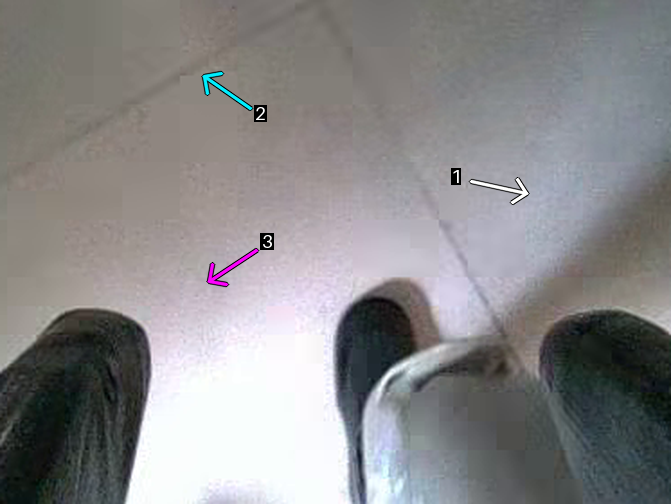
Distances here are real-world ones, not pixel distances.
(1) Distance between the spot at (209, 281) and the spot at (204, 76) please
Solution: 6.9 in.
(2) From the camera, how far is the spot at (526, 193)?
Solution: 25.2 in.
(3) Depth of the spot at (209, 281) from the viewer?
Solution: 24.9 in.
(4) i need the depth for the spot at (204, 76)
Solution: 25.0 in.
